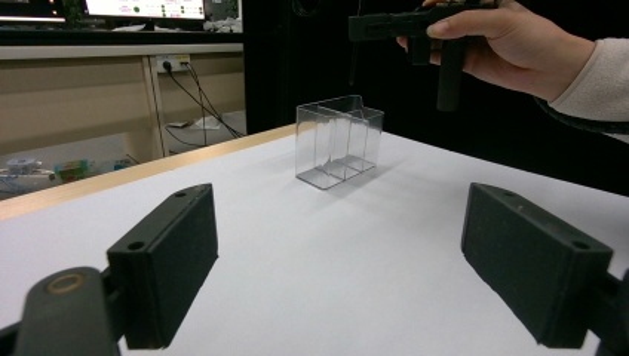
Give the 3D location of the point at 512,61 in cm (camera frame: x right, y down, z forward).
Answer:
(19.0, -11.1, 30.4)

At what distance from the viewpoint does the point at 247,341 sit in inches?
8.70

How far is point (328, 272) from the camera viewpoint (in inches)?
11.36

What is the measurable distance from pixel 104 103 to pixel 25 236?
129.6 cm

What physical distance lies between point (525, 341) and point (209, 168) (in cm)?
40.8

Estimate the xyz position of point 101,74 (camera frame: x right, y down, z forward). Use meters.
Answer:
(-0.879, -0.427, 1.324)

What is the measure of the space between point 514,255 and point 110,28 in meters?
1.935

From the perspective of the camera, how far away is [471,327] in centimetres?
24.3

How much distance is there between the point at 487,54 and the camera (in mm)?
333

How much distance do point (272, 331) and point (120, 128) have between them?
5.077 feet

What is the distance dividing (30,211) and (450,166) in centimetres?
57.9

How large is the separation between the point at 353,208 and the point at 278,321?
7.21 inches

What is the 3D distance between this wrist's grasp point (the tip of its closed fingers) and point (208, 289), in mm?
197

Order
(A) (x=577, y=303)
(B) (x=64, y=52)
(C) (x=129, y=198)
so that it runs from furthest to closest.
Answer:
(B) (x=64, y=52)
(C) (x=129, y=198)
(A) (x=577, y=303)

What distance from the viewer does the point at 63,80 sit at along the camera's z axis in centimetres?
124.6

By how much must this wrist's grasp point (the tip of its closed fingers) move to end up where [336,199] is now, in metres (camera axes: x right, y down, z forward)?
(0.018, 0.021, 0.295)

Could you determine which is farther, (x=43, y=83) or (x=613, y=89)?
(x=43, y=83)

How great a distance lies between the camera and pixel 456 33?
0.297 metres

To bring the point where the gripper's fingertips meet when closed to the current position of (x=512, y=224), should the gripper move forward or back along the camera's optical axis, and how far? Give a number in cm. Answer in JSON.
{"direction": "back", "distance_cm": 3.3}

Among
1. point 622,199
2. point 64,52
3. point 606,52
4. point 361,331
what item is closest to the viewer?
point 361,331

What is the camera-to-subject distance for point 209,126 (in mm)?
1809

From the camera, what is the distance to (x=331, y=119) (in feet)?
1.264

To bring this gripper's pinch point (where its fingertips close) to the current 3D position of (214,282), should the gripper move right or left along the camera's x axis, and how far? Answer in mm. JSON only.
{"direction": "left", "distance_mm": 93}

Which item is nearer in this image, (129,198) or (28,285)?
(28,285)

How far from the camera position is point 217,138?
1.816 meters

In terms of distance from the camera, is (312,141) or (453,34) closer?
(453,34)

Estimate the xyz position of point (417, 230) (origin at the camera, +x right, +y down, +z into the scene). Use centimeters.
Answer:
(11.6, 5.9, 35.5)
